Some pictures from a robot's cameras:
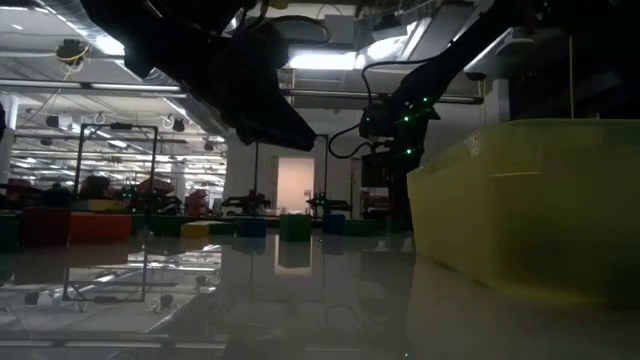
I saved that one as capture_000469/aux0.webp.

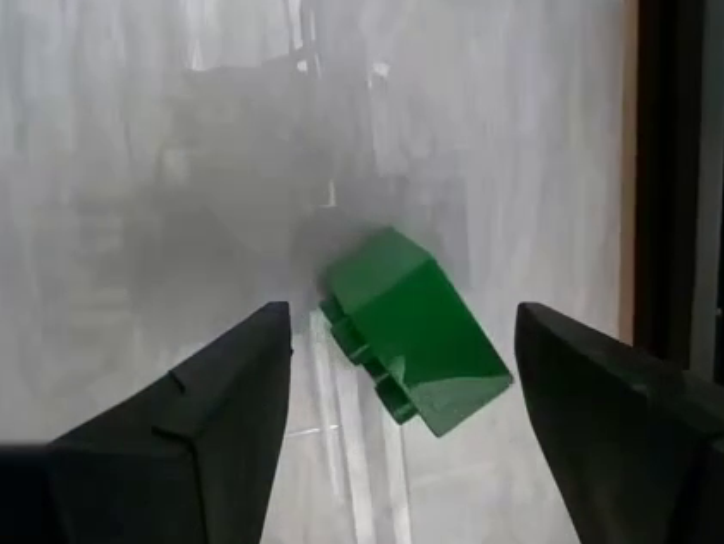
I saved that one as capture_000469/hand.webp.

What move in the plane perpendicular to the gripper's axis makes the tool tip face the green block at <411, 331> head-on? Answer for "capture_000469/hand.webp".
0.1 inches right and 0.0 inches up
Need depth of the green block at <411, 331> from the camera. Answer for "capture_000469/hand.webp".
4.3 inches
